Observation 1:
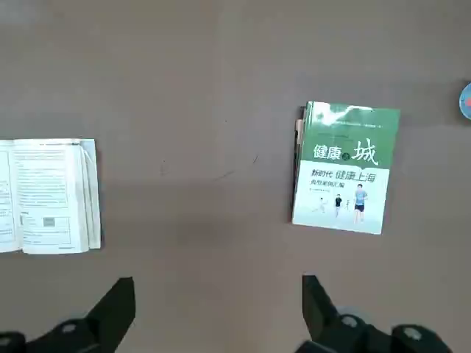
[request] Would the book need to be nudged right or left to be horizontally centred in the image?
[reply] left
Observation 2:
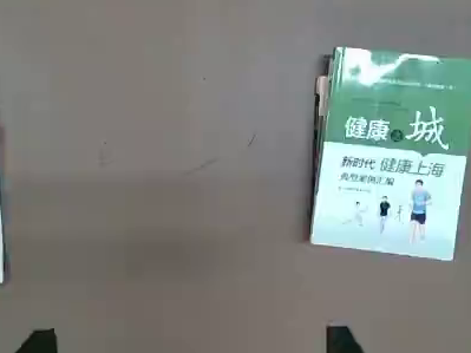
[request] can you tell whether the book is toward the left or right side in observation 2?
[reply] right
